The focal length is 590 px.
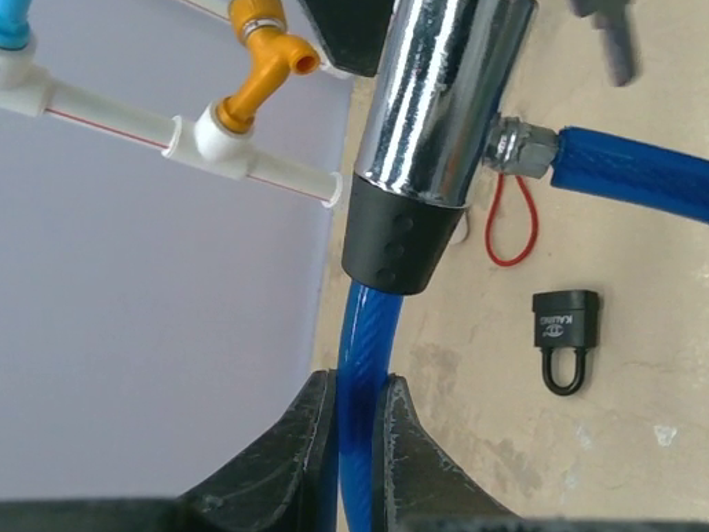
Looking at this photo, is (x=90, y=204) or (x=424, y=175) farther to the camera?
(x=90, y=204)

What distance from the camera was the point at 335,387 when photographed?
12.8 centimetres

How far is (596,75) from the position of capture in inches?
21.44

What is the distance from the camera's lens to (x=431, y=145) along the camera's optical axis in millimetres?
104

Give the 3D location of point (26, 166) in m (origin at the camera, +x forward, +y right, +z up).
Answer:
(0.696, -0.370, 0.112)

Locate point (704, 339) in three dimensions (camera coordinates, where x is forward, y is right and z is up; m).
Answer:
(0.412, 0.255, -0.054)

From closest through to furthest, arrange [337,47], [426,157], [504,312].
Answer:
1. [426,157]
2. [337,47]
3. [504,312]

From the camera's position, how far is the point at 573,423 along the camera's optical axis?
19.07 inches

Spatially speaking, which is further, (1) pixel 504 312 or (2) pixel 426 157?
(1) pixel 504 312

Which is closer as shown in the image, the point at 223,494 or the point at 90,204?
the point at 223,494

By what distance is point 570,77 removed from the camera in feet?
1.873

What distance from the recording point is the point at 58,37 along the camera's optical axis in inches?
28.36

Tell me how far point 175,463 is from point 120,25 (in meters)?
0.555

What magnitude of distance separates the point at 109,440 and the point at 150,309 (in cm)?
16.6

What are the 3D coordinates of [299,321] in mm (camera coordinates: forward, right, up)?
(882, -80, -83)

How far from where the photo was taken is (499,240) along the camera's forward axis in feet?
1.974

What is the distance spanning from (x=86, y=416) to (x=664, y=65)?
2.344 ft

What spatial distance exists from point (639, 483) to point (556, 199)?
10.23 inches

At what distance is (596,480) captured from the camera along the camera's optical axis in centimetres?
45.5

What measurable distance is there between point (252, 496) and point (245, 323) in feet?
2.545

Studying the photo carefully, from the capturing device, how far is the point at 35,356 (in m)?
0.691

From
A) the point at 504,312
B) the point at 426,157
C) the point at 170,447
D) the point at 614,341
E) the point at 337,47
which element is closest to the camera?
the point at 426,157

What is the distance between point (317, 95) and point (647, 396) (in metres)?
0.663
